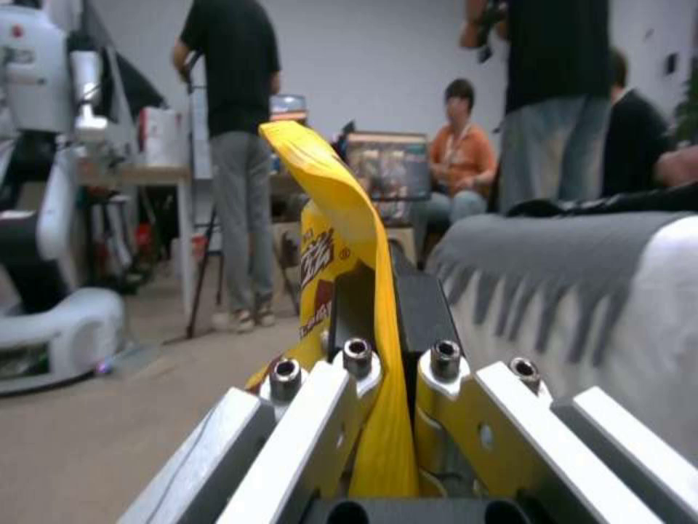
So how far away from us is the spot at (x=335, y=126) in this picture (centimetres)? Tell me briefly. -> From the lens, the spot at (x=335, y=126) is about 438.9cm away.
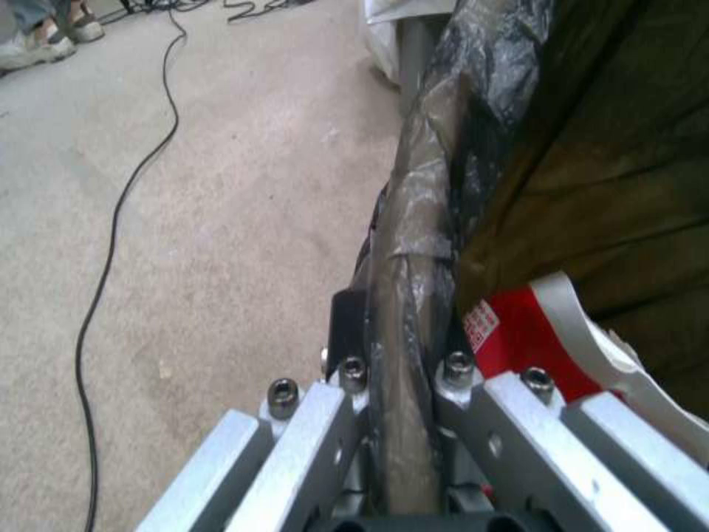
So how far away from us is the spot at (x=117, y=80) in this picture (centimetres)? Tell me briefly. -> From the lens, the spot at (x=117, y=80) is about 118.0cm away.
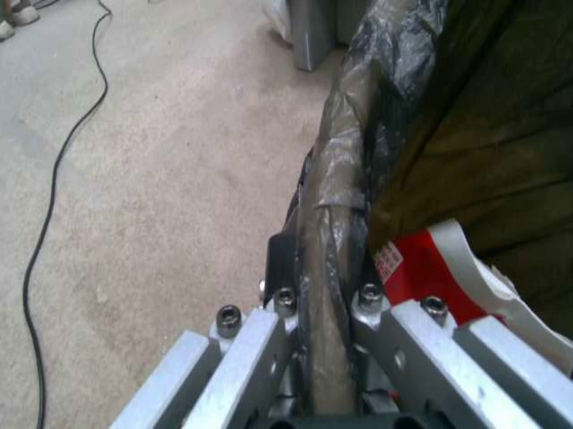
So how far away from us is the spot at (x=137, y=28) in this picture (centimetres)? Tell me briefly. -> From the lens, the spot at (x=137, y=28) is about 117.5cm away.
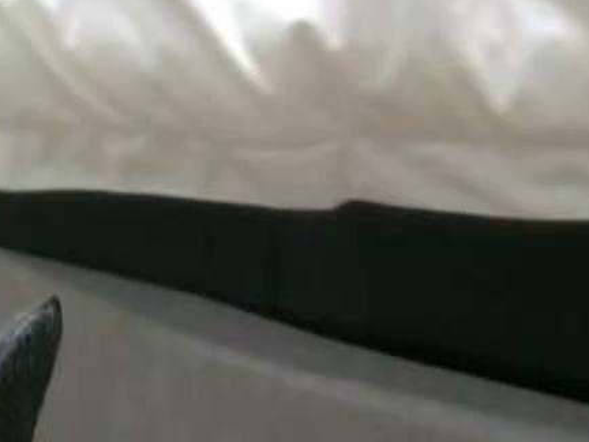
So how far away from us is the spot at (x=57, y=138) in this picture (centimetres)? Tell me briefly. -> From the lens, the spot at (x=57, y=138) is about 44.3cm away.
